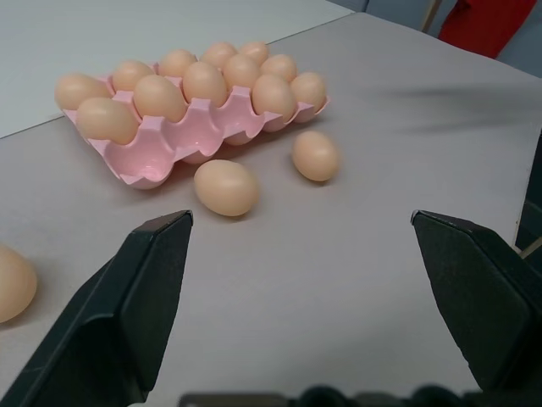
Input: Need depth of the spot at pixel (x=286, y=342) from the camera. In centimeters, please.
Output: 18.6 cm
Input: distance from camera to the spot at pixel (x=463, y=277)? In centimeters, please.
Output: 7.7 cm
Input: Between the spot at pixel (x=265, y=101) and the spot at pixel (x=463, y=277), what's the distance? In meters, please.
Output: 0.258 m
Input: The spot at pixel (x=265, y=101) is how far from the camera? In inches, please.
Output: 12.0 in
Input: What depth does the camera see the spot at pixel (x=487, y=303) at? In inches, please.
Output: 2.7 in
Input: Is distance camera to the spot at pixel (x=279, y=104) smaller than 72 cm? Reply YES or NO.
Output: YES
